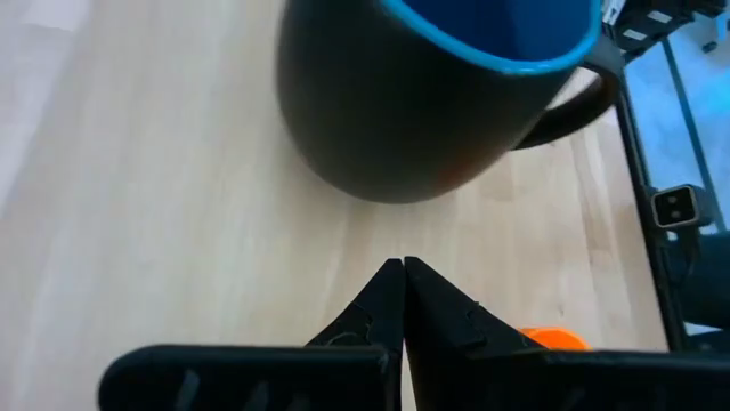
Depth to point (275, 184), please. Measure in cm.
Answer:
32.4 cm
Which object has the greater depth, point (478, 267) or point (258, 206)?
Answer:
Point (478, 267)
Straight-line distance, point (478, 267) to point (679, 106)? Measure in cm.
Answer:
250.4 cm
